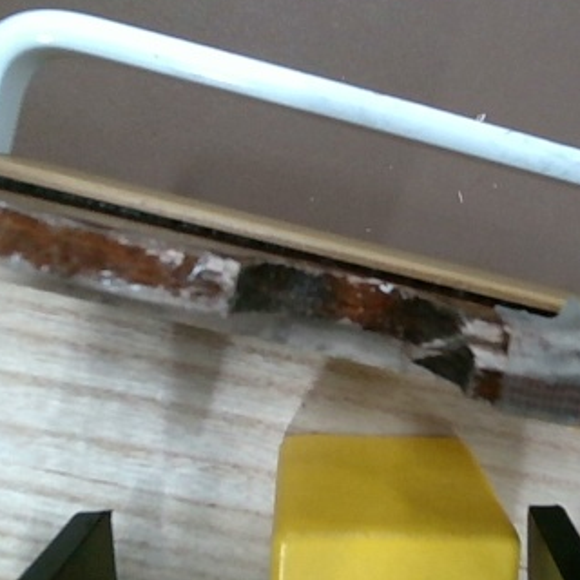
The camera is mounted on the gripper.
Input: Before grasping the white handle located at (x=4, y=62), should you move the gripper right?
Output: No.
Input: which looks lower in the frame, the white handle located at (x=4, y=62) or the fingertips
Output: The fingertips.
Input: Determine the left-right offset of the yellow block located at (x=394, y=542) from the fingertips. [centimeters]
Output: 1.5 centimeters to the right.
